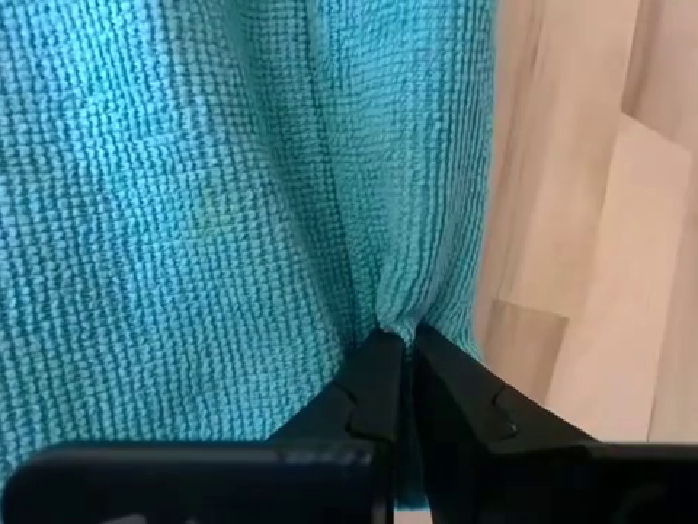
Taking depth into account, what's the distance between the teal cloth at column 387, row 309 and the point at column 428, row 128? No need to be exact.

4 cm.

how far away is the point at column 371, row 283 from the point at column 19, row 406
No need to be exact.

7 cm.

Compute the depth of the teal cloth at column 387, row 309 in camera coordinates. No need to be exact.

10 cm.

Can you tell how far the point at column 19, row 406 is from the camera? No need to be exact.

9 cm.

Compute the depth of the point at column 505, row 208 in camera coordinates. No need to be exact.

11 cm.

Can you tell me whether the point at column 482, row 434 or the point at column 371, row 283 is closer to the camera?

The point at column 482, row 434.

